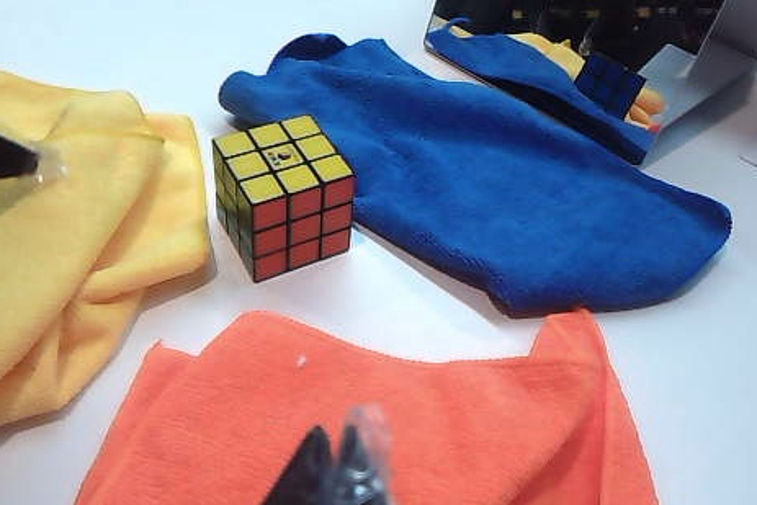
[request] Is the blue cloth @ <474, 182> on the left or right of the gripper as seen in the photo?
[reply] Easy: right.
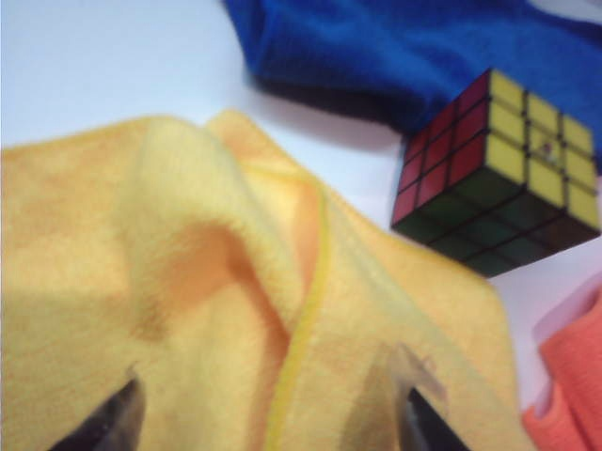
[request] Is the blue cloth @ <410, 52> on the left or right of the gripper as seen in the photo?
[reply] Easy: right.
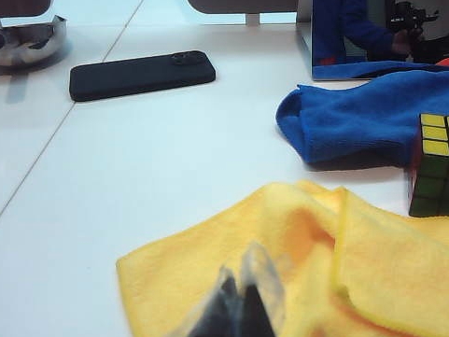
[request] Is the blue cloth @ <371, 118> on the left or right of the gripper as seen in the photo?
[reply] Easy: right.
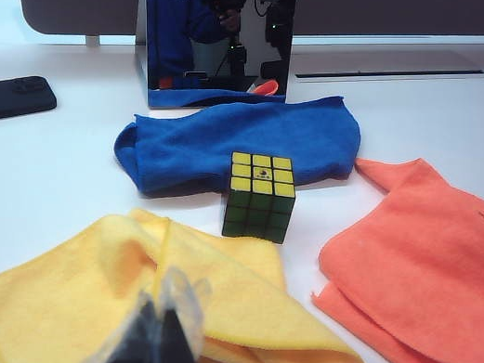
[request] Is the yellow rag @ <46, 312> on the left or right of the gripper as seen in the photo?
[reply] Easy: left.
